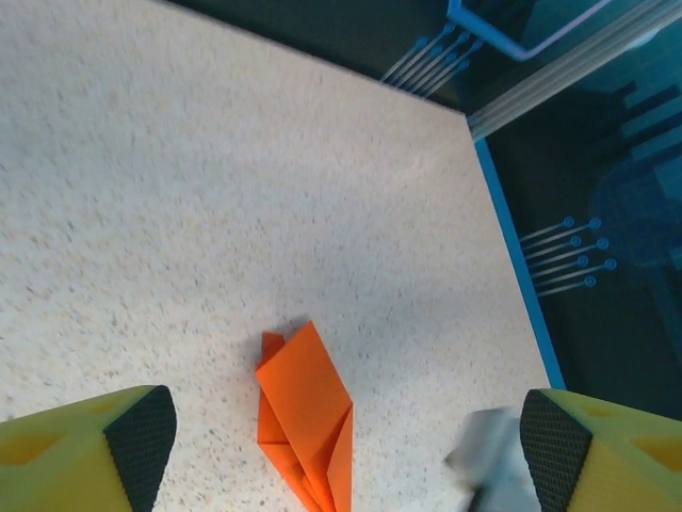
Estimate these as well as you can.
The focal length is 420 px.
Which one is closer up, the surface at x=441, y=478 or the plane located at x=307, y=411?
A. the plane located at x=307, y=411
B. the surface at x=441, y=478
A

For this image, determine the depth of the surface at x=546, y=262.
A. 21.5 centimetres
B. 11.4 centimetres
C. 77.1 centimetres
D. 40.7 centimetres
C

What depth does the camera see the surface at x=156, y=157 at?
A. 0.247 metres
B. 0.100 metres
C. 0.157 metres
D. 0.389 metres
D

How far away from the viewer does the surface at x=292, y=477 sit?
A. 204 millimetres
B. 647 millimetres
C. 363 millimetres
C

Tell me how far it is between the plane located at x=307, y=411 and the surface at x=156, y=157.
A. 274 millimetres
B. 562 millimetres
A

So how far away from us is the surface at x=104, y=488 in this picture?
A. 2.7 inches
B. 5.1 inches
A

